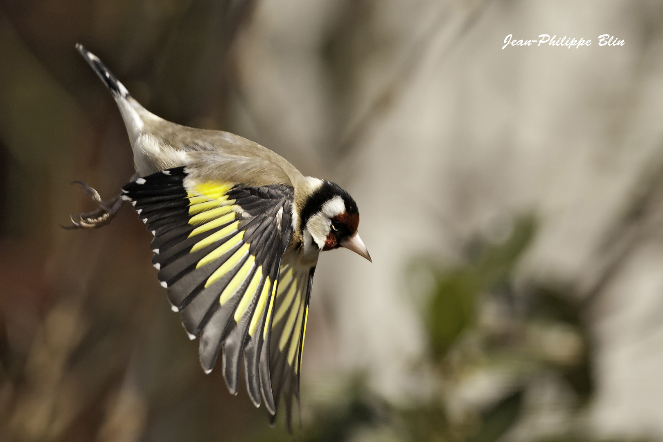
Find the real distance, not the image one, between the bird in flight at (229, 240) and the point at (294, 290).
It's about 8.7 cm.
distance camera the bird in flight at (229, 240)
Maybe 29.3 cm.
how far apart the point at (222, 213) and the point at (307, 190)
I get 6.2 cm.
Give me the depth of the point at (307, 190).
Its depth is about 35.0 cm.
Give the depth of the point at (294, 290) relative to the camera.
The point at (294, 290) sits about 37.5 cm away.
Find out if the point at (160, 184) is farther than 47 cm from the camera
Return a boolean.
False
